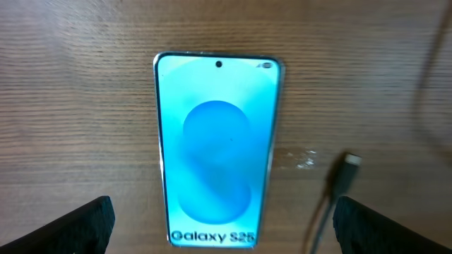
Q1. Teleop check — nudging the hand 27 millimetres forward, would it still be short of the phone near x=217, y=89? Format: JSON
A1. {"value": true}

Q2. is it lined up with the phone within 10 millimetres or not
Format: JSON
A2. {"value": false}

